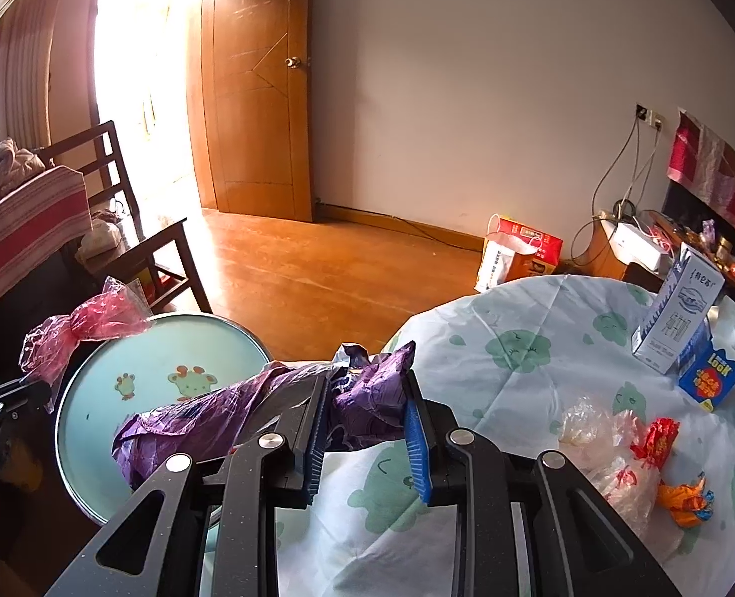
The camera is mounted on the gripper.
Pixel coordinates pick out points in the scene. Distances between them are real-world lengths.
Point (420, 306) and point (346, 152): distance?
Answer:
I get 979 mm.
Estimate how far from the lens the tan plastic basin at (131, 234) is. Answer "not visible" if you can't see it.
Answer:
not visible
Along the viewing direction, how far away is point (509, 419)?
Answer:
Estimated at 183 mm.
